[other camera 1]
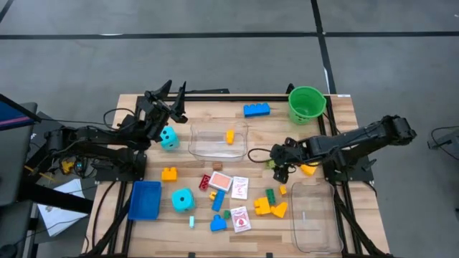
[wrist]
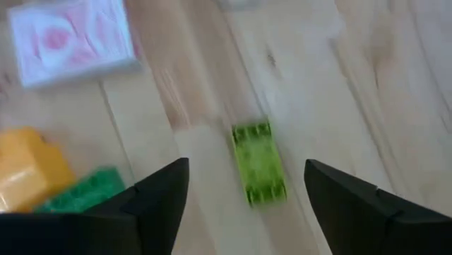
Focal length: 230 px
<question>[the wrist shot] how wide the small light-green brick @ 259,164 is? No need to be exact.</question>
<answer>0.03 meters.</answer>
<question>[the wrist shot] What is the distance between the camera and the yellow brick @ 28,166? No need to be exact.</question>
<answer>0.16 meters.</answer>
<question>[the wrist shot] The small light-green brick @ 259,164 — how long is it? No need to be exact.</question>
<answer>0.06 meters.</answer>
